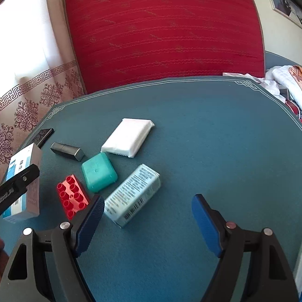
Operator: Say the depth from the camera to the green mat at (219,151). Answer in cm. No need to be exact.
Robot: About 17 centimeters
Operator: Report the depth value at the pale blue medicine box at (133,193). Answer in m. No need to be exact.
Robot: About 0.12 meters
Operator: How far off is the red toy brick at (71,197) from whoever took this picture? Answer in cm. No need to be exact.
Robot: About 14 centimeters
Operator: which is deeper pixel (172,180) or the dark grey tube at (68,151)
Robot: The dark grey tube at (68,151)
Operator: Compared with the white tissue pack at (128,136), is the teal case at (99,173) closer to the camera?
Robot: Yes
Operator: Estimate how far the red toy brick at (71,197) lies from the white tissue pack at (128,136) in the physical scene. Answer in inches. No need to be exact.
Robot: About 4 inches
